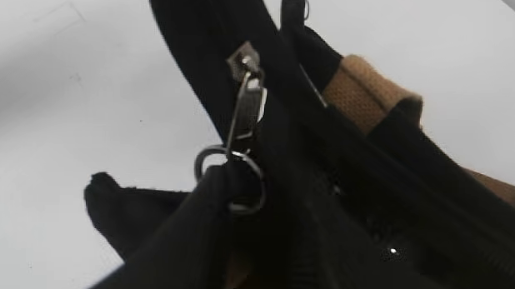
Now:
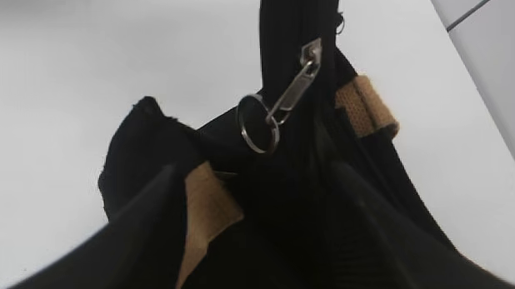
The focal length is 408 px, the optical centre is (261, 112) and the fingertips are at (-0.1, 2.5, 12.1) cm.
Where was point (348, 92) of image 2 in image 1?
[341, 79]
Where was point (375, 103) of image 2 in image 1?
[374, 82]
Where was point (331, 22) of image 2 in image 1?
[259, 16]
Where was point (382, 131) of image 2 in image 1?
[396, 111]
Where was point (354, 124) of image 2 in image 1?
[361, 113]
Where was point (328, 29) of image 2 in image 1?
[261, 25]
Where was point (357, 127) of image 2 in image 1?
[367, 116]
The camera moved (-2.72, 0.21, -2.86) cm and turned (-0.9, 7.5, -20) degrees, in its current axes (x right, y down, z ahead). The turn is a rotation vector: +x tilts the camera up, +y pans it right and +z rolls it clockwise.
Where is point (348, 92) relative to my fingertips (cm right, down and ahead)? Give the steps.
Same point in image 1: (341, 79)
Lens distortion: small
Without the rotation = (341, 79) rotated by (0.9, -7.5, 20) degrees = (295, 93)
Shift in x = 295 - 348 = -53 px
Pixels from centre = 295 - 261 = 34 px
Depth = (focal length * move right - pixels from centre * move ahead) / shift = (408 * (-2.72) - 34 * (-2.86)) / (-53) = (-1109.76 - (-97.24)) / (-53) = -1012.52 / (-53) = 19.1 cm
Right of the camera = (x - centre x) * depth / focal length = (348 - 261) * 19.1 / 408 = 4.1 cm
Down from the camera = (y - centre y) * depth / focal length = (92 - 112) * 19.1 / 408 = -0.9 cm
Offset = (right, down, depth) - fingertips = (4.1, -0.9, 19.1) - (-0.1, 2.5, 12.1) = (4.2, -3.4, 7.0) cm
Between the fingers? no
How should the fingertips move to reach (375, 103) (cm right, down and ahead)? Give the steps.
Same point in image 1: (374, 82)
Lens distortion: small
Without the rotation = (374, 82) rotated by (0.9, -7.5, 20) degrees = (324, 107)
Shift in x = 324 - 375 = -51 px
Pixels from centre = 324 - 261 = 63 px
Depth = (focal length * move right - pixels from centre * move ahead) / shift = (408 * (-2.72) - 63 * (-2.86)) / (-51) = (-1109.76 - (-180.18)) / (-51) = -929.58 / (-51) = 18.2 cm
Right of the camera = (x - centre x) * depth / focal length = (375 - 261) * 18.2 / 408 = 5.1 cm
Down from the camera = (y - centre y) * depth / focal length = (103 - 112) * 18.2 / 408 = -0.4 cm
Offset = (right, down, depth) - fingertips = (5.1, -0.4, 18.2) - (-0.1, 2.5, 12.1) = (5.2, -2.9, 6.1) cm
Between the fingers? no
